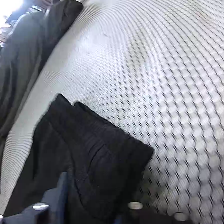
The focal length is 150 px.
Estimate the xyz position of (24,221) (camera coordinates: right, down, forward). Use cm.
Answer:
(-3.9, 5.0, 4.9)

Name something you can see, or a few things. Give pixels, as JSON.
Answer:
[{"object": "pants", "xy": [99, 147]}, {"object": "duvet", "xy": [10, 87]}]

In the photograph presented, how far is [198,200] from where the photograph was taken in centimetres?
7.5

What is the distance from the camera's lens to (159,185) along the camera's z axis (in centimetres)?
9.8

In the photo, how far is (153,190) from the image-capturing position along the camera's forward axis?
3.90 inches

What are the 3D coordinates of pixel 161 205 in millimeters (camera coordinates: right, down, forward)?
(38, 63, 89)

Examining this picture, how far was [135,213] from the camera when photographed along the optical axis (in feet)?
0.220

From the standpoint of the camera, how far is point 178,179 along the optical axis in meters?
0.091

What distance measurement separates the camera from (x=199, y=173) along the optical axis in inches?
3.25

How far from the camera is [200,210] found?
70 mm

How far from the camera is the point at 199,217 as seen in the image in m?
0.068
